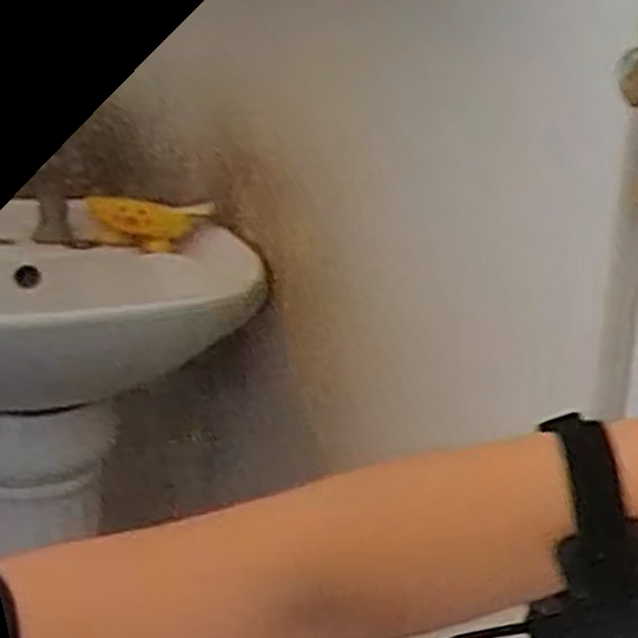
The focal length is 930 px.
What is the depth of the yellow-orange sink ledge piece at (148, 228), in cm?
102.7
